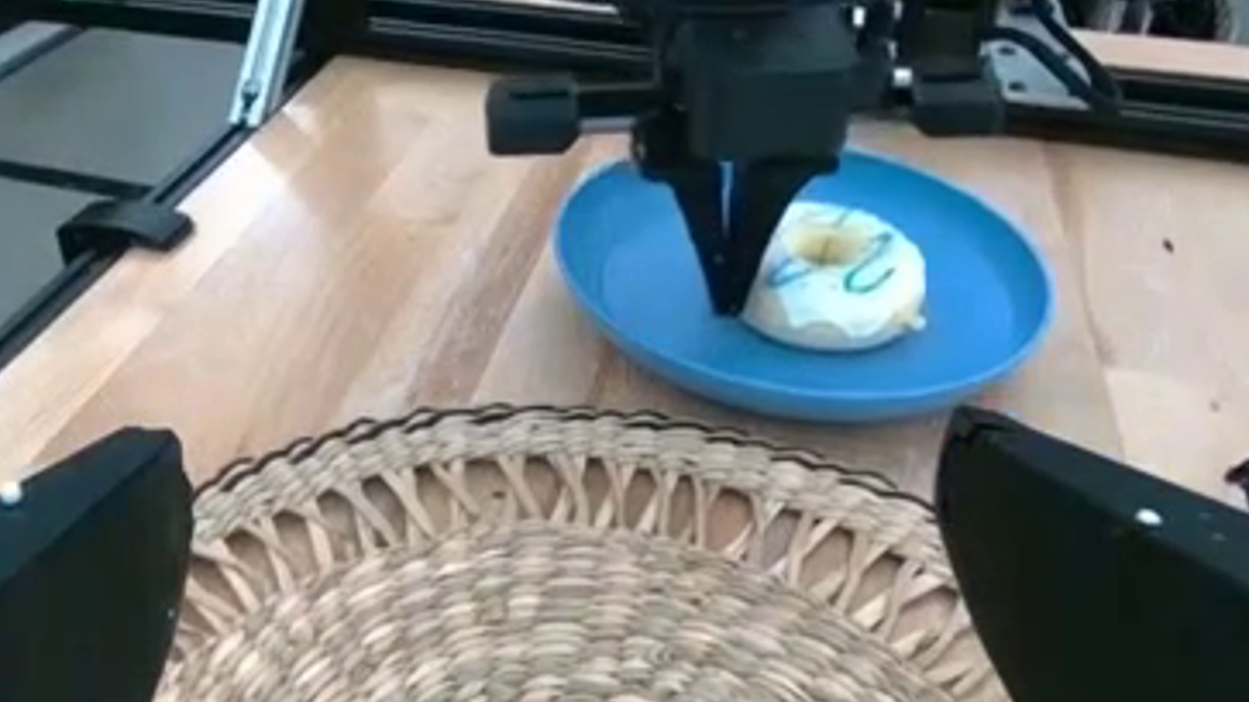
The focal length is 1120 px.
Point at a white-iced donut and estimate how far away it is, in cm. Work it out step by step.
Pixel: (837, 297)
Edge pixels: (761, 265), (923, 297)
Apparent span = √((923 − 761)² + (297 − 265)²) = 165 px
True span ≈ 6.0 cm
Distance from the camera = focal length × true span ÷ apparent span = 1120 × 6.0 ÷ 165 = 40.7 cm
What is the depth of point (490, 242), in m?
0.514
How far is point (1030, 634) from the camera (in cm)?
9.1
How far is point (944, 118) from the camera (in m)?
0.378
